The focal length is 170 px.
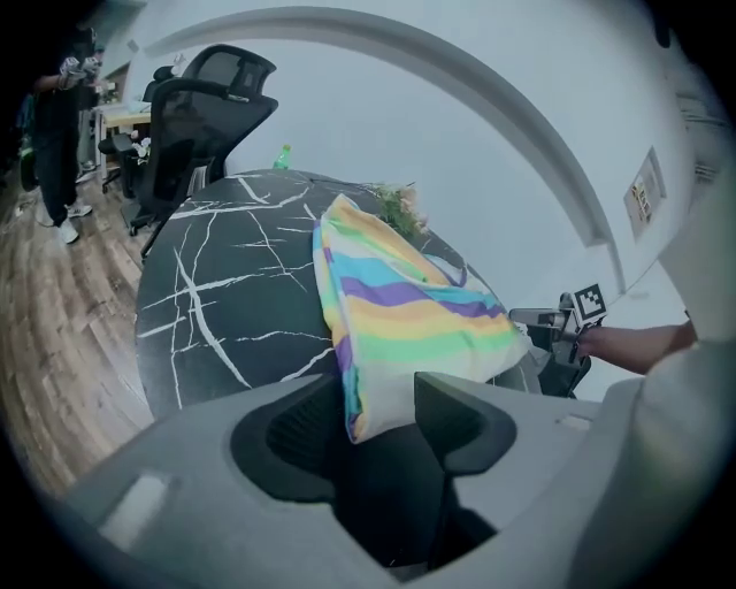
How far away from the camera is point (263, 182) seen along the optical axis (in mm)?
252

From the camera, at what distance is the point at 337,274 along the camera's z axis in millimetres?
139

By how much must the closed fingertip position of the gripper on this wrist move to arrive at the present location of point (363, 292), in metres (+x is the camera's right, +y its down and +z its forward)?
(-0.014, -0.051, 0.028)

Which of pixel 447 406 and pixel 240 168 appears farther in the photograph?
pixel 240 168

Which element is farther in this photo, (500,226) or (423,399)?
(500,226)

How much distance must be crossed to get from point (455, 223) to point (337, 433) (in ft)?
3.374

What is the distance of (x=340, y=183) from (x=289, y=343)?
512 mm

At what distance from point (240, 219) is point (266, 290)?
0.111 meters

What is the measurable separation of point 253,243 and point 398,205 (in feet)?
1.072

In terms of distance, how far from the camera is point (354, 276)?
0.473 feet

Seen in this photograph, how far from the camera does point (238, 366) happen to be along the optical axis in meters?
0.085

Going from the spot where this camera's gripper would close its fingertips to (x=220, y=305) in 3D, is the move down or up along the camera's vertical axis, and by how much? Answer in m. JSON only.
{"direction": "up", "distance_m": 0.042}

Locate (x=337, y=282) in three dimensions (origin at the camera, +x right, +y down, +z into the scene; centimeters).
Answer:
(-2.7, -0.6, 13.8)

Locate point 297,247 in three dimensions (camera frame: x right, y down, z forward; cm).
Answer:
(-8.3, -4.7, 18.3)

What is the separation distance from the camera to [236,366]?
3.30 inches

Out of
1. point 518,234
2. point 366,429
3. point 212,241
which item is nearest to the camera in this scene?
point 366,429

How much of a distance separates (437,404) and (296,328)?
105 mm

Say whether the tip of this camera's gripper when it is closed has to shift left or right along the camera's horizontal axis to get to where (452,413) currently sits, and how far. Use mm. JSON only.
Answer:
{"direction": "right", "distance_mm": 26}

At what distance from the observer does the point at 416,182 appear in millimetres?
797

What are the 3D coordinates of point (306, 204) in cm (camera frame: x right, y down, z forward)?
(-11.1, -14.6, 27.0)

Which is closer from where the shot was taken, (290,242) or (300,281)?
(300,281)

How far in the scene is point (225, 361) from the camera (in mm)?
82

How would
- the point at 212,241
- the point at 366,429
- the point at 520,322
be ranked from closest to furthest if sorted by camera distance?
the point at 366,429
the point at 212,241
the point at 520,322

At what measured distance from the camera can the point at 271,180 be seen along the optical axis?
27.3cm

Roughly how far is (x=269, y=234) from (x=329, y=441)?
0.199 m

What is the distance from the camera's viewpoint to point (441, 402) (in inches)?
2.62

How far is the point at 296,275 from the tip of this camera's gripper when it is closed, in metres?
0.113
